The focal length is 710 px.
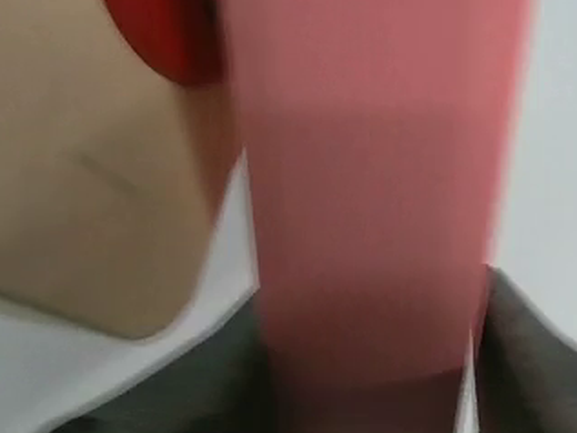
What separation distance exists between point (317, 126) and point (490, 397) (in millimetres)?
48

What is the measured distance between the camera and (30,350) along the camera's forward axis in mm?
203

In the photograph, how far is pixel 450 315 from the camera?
0.306 ft

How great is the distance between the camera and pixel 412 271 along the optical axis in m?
0.090

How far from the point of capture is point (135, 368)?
0.224 m

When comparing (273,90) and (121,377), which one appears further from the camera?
(121,377)

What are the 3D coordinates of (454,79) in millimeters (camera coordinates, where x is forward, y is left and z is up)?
(75, -17, 14)

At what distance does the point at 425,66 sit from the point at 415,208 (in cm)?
1.8

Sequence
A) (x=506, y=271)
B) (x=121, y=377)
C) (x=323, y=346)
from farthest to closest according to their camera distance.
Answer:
(x=506, y=271) → (x=121, y=377) → (x=323, y=346)

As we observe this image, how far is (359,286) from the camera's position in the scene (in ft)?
0.302

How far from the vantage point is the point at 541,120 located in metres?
0.427

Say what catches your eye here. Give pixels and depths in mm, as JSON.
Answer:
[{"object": "pink plug", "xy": [370, 159], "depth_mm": 81}]

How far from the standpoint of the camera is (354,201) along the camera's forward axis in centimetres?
8.5

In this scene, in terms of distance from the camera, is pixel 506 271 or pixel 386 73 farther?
pixel 506 271

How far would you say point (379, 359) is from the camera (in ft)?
0.325

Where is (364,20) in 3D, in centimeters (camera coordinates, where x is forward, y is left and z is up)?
(7.3, -0.8, 1.9)

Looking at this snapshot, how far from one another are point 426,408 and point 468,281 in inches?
0.97

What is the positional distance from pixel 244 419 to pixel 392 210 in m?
0.032
